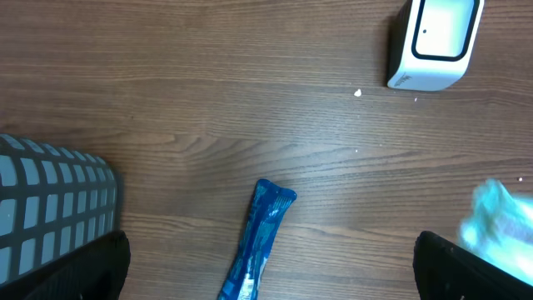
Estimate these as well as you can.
The approach depth from the fingertips to the grey basket @ 60,187 is about fourteen centimetres.
With the gripper as reference, the long blue packet @ 275,198 sits to the right.
Depth-wise, along the approach, the long blue packet @ 275,198 lies in front of the fingers by twenty-four centimetres.
The lateral correction needed for the grey basket @ 60,187 is to the left.
